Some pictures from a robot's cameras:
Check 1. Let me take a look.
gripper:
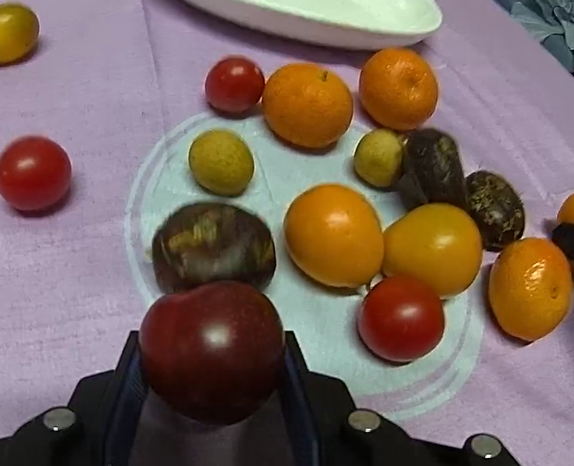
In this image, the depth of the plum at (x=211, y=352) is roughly 9 cm.
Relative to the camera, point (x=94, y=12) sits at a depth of 24 cm.
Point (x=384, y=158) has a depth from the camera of 18 cm.
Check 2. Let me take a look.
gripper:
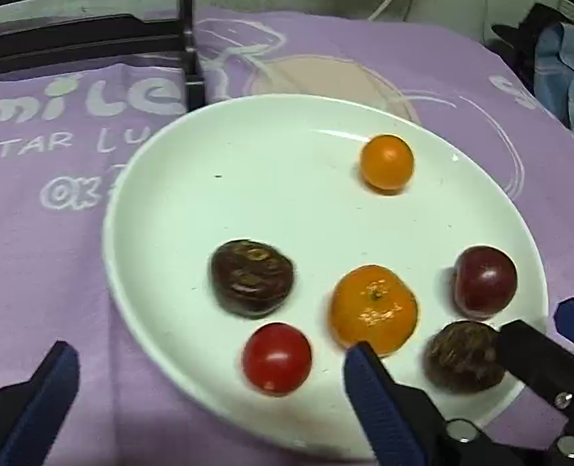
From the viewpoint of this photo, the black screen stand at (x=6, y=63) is 30 cm away.
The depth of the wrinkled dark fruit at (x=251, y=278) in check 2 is 19 cm.
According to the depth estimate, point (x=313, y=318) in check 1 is 15 cm from the camera.
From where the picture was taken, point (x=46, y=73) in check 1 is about 19 cm away.
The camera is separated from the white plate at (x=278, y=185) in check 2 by 27 cm.
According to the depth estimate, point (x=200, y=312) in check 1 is 10 cm from the camera.
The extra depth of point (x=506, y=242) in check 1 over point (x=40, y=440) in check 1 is 13 cm.
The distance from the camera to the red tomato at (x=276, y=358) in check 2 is 16 cm.
